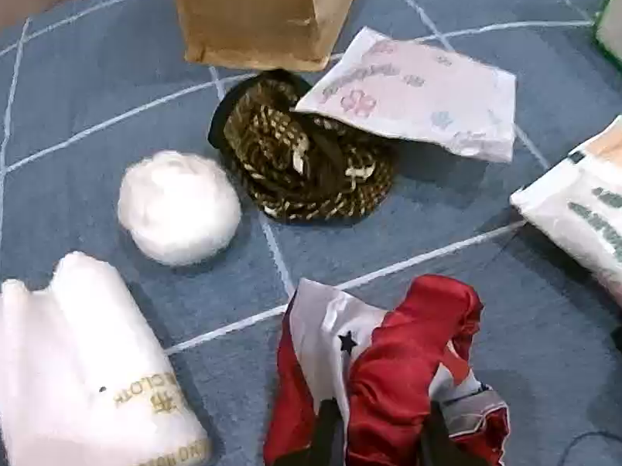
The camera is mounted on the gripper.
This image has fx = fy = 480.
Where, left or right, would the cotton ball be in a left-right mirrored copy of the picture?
Right.
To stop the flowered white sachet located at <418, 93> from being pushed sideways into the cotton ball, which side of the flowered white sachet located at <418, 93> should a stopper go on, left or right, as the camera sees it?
Left.
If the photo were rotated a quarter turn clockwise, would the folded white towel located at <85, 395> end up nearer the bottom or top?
Top.
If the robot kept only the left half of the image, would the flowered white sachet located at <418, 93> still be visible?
No.
